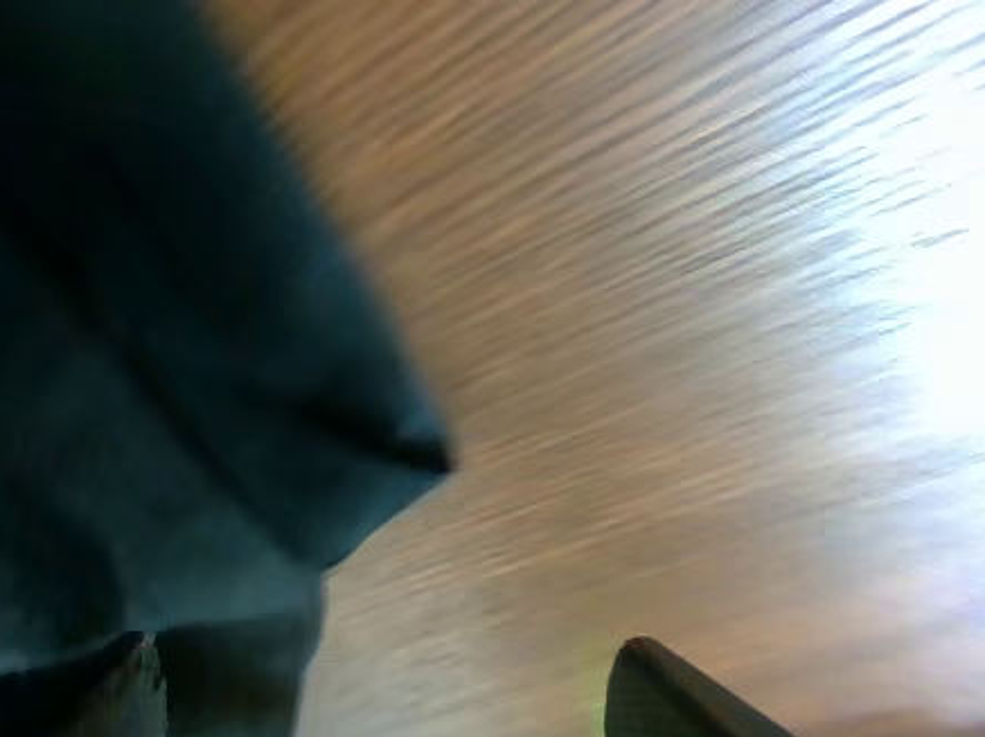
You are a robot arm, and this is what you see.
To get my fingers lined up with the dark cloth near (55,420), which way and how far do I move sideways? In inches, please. 2 inches left.
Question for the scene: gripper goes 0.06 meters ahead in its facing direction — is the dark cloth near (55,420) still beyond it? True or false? False.
